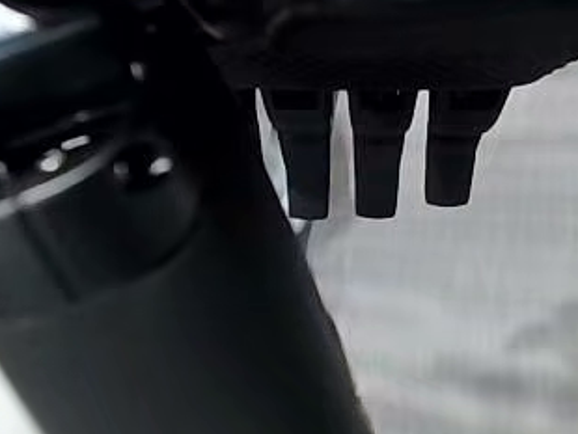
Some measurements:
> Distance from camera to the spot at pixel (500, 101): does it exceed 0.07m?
Yes.
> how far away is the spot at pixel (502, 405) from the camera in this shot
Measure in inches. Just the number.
24.0
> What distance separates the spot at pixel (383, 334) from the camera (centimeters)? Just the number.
72.3
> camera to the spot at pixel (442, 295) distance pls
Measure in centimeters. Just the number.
68.7
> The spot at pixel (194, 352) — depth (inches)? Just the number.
2.1
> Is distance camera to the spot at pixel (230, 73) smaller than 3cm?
No.
